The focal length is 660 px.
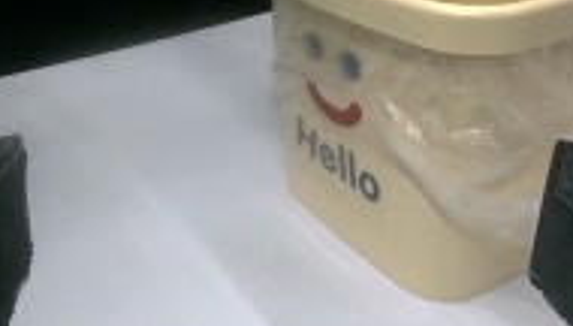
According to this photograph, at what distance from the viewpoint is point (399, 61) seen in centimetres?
27.8

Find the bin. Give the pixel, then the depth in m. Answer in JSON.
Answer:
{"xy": [468, 131], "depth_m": 0.274}

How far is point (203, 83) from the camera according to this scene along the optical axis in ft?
1.785

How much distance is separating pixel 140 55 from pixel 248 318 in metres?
0.352

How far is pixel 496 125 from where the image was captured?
272 millimetres

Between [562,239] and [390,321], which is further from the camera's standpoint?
[390,321]

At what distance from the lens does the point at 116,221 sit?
1.255ft

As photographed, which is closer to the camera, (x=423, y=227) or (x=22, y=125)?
(x=423, y=227)

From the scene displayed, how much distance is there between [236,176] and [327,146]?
95 mm

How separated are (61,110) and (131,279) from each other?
0.218m

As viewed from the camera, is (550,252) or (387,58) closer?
(550,252)

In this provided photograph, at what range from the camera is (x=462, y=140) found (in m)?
0.277

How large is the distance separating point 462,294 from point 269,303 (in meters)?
0.092

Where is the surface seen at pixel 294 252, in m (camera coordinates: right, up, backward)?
(0.003, -0.048, -0.360)

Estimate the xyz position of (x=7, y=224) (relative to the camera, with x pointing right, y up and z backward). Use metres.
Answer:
(-0.036, -0.008, -0.082)

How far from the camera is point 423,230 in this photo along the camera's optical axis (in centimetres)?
30.7

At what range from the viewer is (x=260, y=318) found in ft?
1.042

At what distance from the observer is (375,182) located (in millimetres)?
320
